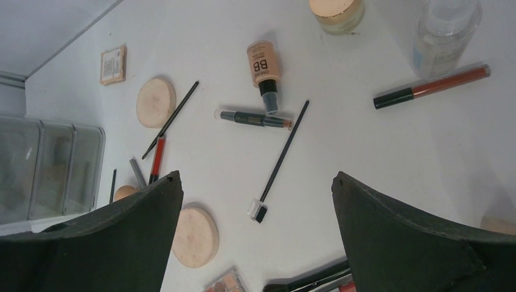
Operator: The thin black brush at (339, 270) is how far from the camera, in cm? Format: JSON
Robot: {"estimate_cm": 29.7}
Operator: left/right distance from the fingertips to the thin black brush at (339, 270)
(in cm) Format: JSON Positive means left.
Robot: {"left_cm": -9.1}
